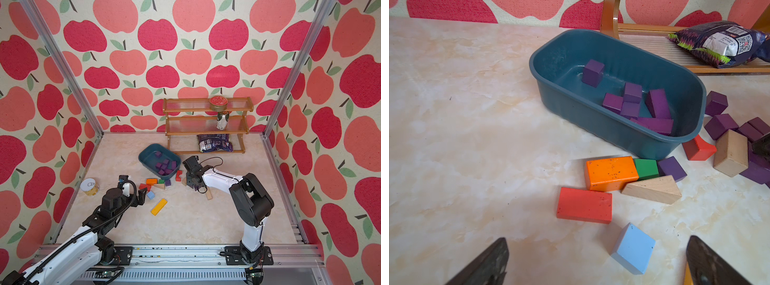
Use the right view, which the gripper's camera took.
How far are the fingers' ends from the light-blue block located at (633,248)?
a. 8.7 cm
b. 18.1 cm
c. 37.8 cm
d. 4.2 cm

a

